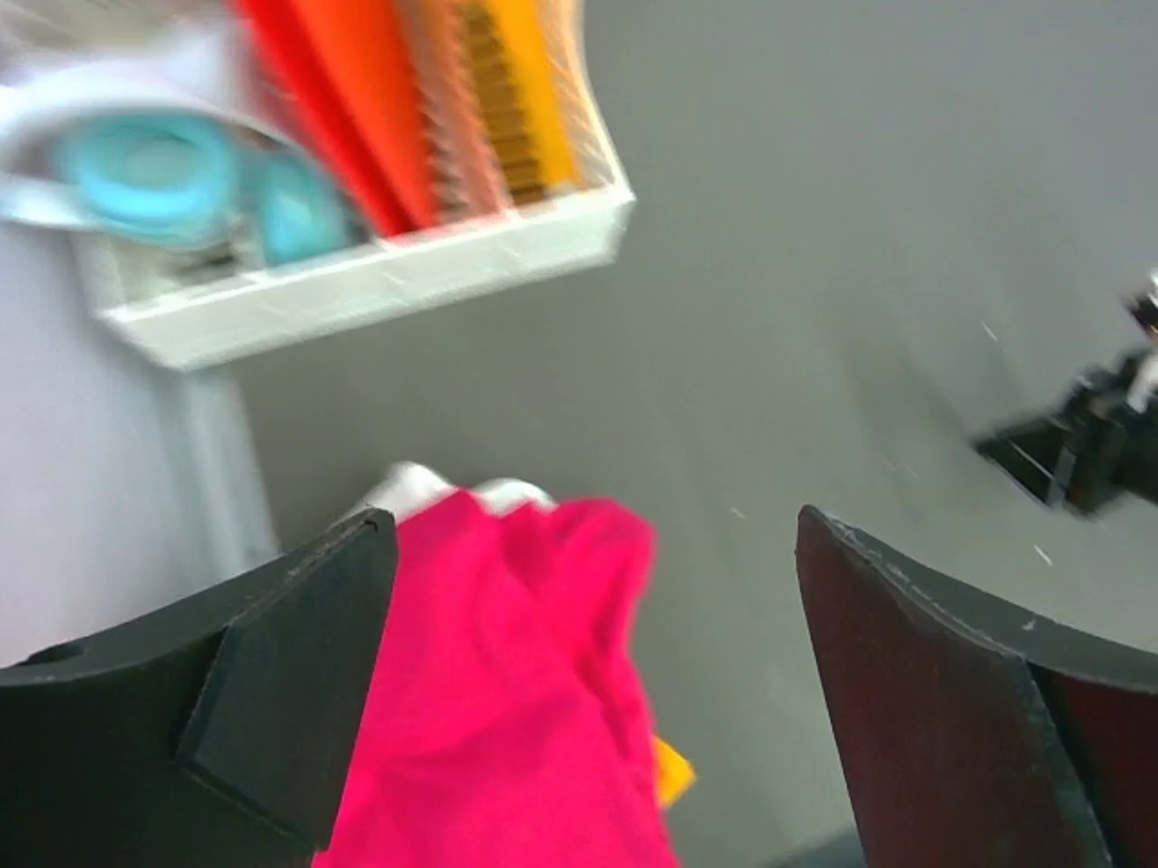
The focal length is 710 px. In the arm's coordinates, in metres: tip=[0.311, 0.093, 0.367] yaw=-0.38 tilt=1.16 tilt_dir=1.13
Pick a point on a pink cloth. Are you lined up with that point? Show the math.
Pink cloth: pixel (503, 749)
Spot straight below the gripper: (544, 593)
Error right in the picture ~ -0.018 m
Error up in the picture ~ -0.075 m
Picture right, in the arm's axes = (cos(yaw), sin(yaw)) = (cos(-0.38), sin(-0.38)) = (0.929, -0.371)
Picture up, in the arm's axes = (-sin(yaw), cos(yaw)) = (0.371, 0.929)
Move = error right * picture right + error up * picture up = -0.018 * (0.929, -0.371) + (-0.075) * (0.371, 0.929) = (-0.045, -0.063) m
Target = tip + move = (0.311, 0.093) + (-0.045, -0.063) = (0.266, 0.030) m
Distance to move = sqrt((-0.045)**2 + (-0.063)**2) = 0.077 m
Lined up (within 0.02 m)? 0.077 >= 0.02, so no
